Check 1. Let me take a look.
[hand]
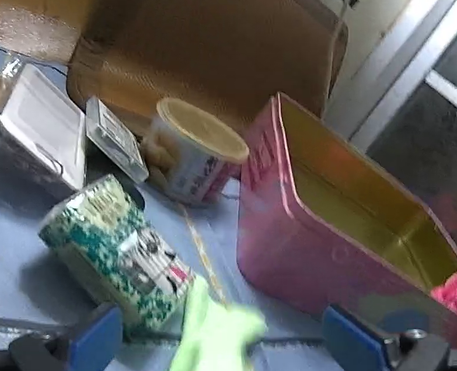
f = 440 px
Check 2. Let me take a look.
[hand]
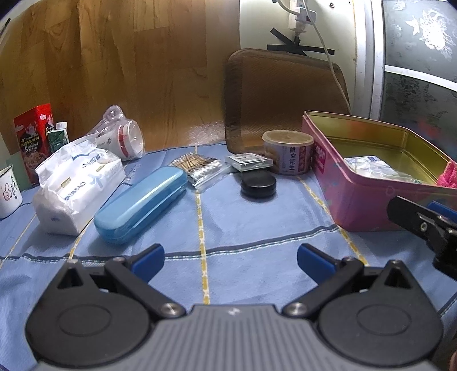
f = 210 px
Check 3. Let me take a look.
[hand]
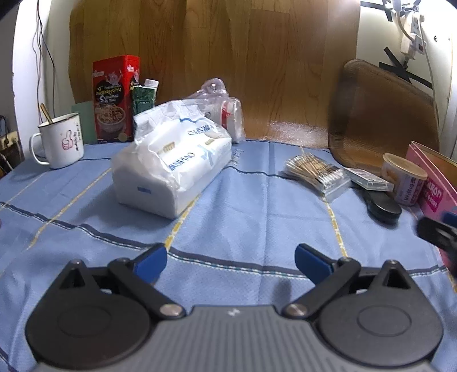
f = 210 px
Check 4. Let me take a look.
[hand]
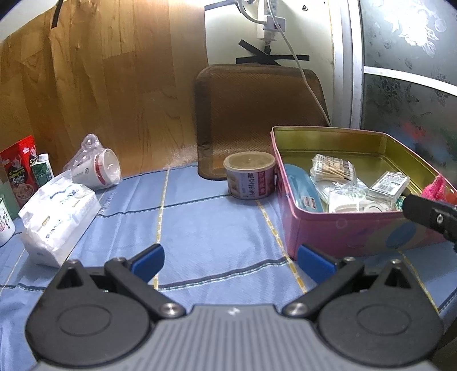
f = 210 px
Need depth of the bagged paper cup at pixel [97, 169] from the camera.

40 cm.

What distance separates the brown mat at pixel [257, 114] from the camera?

51 cm.

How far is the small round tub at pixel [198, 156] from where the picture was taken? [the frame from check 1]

32 cm.

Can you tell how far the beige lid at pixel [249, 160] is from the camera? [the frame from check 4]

34 cm.

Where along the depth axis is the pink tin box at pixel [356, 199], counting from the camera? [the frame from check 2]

19 cm.

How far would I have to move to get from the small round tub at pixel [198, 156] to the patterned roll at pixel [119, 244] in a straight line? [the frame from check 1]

13 cm.

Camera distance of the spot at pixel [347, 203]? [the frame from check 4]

27 cm.

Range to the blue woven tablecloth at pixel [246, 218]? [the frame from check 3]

21 cm.

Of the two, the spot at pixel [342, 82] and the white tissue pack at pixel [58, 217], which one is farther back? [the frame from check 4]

The spot at pixel [342, 82].

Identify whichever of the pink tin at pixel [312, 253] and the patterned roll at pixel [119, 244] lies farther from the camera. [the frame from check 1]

The pink tin.

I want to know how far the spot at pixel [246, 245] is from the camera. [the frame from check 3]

18 cm.

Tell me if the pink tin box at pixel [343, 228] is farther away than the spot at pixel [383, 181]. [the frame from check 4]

Nope.

